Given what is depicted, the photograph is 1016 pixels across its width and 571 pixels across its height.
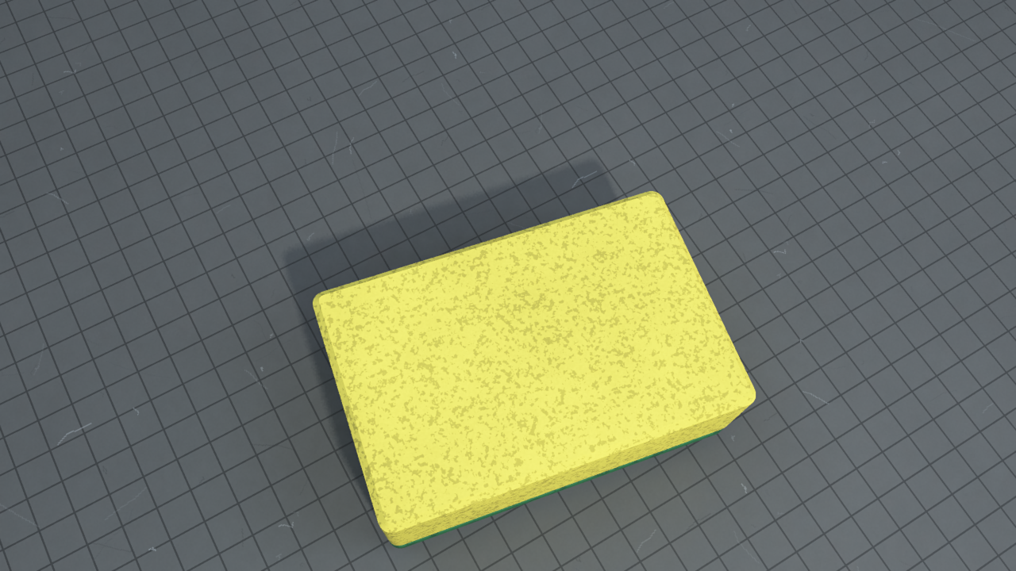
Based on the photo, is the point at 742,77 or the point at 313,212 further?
the point at 742,77

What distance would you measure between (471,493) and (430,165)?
125 mm

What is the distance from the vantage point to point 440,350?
0.799 feet

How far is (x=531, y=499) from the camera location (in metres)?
0.26

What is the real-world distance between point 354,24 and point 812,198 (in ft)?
0.58

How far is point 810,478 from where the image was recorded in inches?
10.71

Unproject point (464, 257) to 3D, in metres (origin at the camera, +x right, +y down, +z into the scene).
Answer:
(-0.012, -0.008, 0.255)

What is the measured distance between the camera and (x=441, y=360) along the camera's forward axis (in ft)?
0.80

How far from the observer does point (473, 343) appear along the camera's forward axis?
245 millimetres

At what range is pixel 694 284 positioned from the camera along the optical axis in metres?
0.25

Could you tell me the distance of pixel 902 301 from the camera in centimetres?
29.6

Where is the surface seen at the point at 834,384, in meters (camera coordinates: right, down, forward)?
(0.104, 0.031, 0.284)

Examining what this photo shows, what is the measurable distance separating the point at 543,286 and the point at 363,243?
0.07 m

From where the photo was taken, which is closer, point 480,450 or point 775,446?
point 480,450

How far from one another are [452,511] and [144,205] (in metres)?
0.15

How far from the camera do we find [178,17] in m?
0.33

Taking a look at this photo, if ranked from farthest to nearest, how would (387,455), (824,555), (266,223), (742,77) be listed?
1. (742,77)
2. (266,223)
3. (824,555)
4. (387,455)
